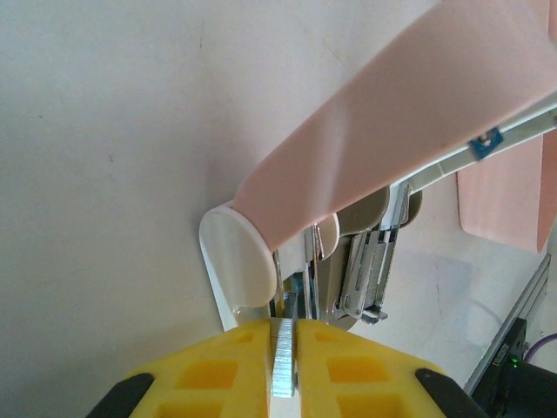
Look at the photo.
Are my finger tips less than 0.07 meters off from the shallow pink tray at (507, 192)? Write 1 for yes and 0 for no.
0
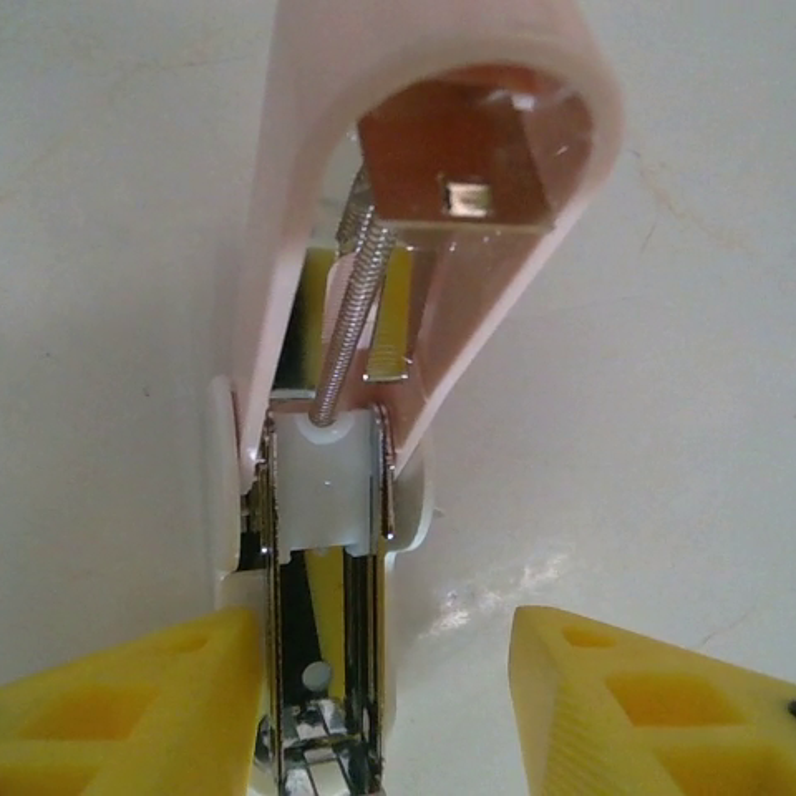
Are my finger tips less than 0.04 meters off from the small pink stapler at (443, 133)? Write 1 for yes and 0 for no.
0
